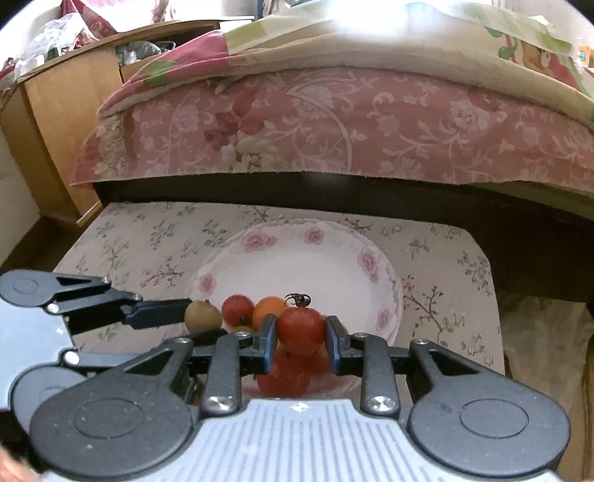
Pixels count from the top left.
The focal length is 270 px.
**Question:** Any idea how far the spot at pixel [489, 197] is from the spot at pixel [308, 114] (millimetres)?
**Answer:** It comes to 220 mm.

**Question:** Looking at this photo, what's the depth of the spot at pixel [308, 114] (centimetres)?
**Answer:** Maybe 26.5 cm.

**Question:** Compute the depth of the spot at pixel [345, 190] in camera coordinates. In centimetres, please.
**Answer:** 30.1 cm, roughly.

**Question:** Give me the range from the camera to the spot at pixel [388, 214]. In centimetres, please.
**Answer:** That's 30.3 cm.

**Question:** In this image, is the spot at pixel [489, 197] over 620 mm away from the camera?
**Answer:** No.

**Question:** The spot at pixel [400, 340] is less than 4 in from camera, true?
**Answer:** No.

